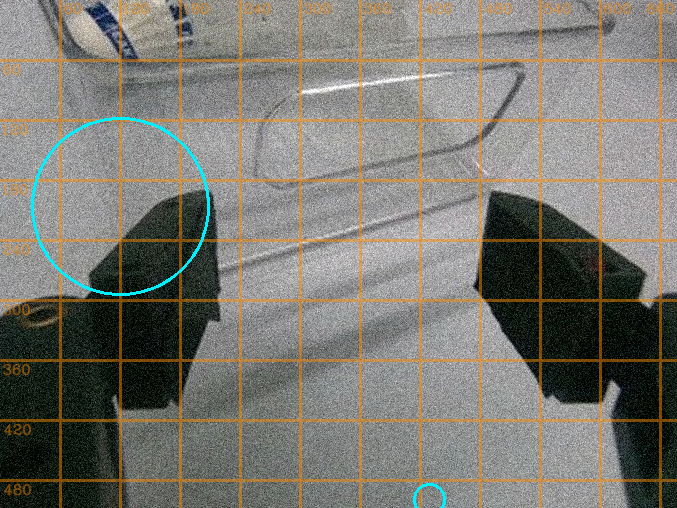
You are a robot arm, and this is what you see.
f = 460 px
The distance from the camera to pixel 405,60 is eleven centimetres.
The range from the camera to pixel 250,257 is sixteen centimetres.
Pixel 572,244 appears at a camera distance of nine centimetres.
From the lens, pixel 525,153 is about twenty-three centimetres away.
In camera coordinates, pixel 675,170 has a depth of twenty-six centimetres.
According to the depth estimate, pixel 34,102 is eighteen centimetres from the camera.
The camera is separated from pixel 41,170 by sixteen centimetres.
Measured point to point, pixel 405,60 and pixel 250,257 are eight centimetres apart.
